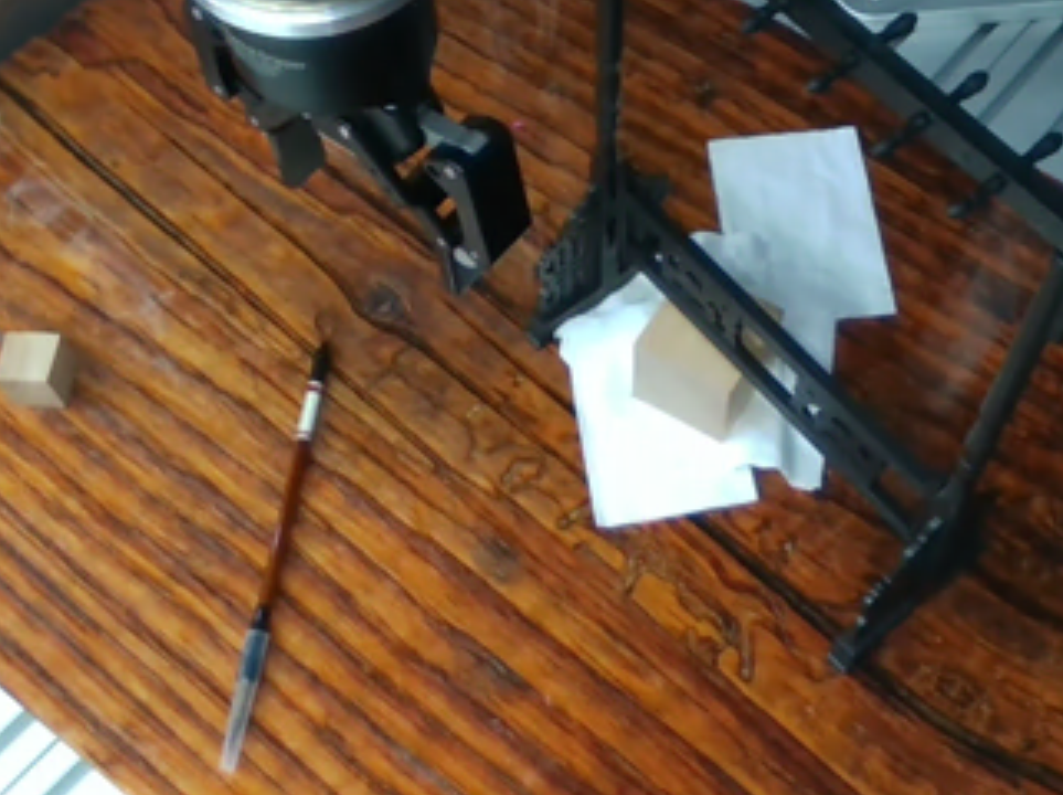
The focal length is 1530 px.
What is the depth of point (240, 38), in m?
0.513
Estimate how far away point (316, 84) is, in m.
0.518
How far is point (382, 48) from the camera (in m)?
0.515
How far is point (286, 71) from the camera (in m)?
0.515
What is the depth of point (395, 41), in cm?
51.9
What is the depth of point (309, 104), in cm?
52.7
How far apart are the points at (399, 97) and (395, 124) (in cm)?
1.3
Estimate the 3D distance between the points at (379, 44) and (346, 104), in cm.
2.7
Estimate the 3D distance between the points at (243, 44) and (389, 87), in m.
0.050
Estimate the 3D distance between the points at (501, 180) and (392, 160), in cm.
4.6
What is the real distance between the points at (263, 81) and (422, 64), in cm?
5.5
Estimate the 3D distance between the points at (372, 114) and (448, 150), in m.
0.037
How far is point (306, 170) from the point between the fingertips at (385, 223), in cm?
4.4
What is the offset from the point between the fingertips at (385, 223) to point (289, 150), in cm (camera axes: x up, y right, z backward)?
3.0, -3.9, 0.9
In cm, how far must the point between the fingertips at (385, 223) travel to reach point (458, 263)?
5.4
